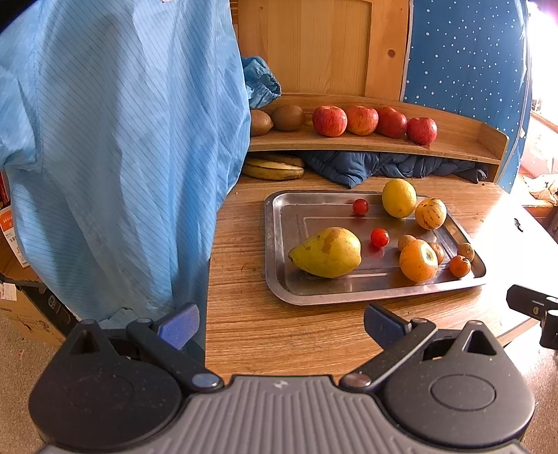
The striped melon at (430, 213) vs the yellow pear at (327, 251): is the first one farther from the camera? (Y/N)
Y
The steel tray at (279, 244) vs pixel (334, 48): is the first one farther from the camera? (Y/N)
N
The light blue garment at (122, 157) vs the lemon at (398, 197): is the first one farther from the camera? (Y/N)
N
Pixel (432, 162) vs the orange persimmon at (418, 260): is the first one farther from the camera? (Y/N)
Y
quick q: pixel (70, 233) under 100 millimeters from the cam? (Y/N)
N
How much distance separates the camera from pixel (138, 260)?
236 millimeters
